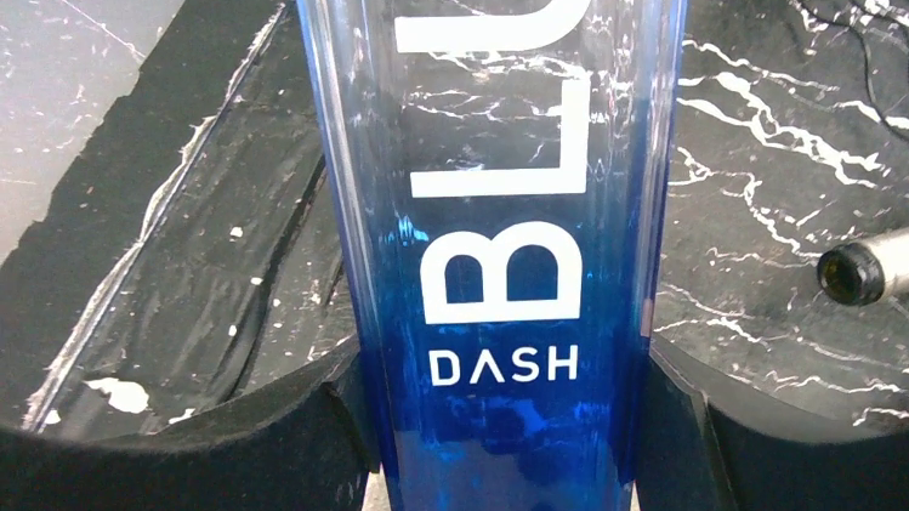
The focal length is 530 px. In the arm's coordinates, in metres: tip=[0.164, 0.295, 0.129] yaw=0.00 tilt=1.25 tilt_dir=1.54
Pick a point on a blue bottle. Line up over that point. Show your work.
Blue bottle: at (494, 71)
Going straight down, the gripper lands at: (508, 328)
Offset right in the picture ≈ -0.009 m
Offset up in the picture ≈ 0.019 m
Picture right, in the arm's axes = (cos(yaw), sin(yaw)) = (cos(0.00), sin(0.00)) = (1.000, 0.000)
Picture up, in the arm's axes = (-sin(yaw), cos(yaw)) = (0.000, 1.000)
Move = offset right * picture right + offset up * picture up = -0.009 * (1.000, 0.000) + 0.019 * (0.000, 1.000) = (-0.009, 0.019) m
Target = tip + move = (0.164, 0.295) + (-0.009, 0.019) = (0.155, 0.314) m
Distance to move = sqrt((-0.009)^2 + 0.019^2) = 0.021 m
Lined up to begin with (within 0.02 m)? 0.021 >= 0.02, so no
